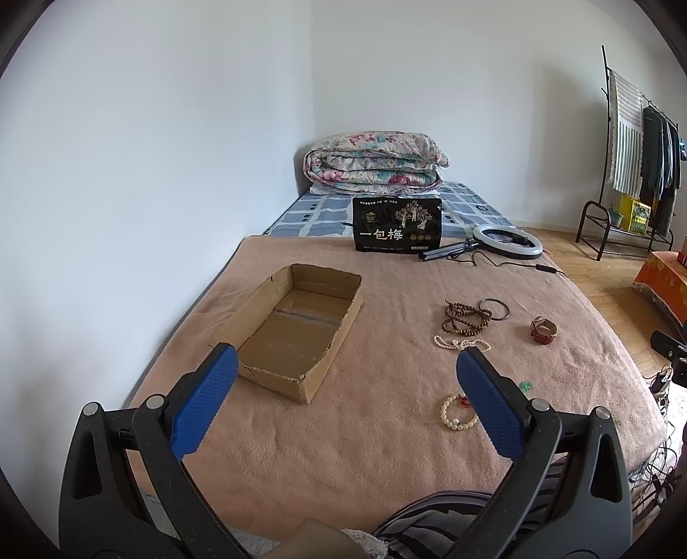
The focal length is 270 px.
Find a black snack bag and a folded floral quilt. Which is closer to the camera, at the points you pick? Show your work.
Black snack bag: at (397, 224), depth ≈ 67.9 cm
Folded floral quilt: at (374, 164), depth ≈ 126.8 cm
Comparison: 67.9 < 126.8
Answer: black snack bag
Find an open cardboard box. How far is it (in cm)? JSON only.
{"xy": [296, 327], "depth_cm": 46.1}
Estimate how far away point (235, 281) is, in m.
0.609
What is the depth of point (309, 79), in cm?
138.1
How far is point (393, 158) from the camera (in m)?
1.237
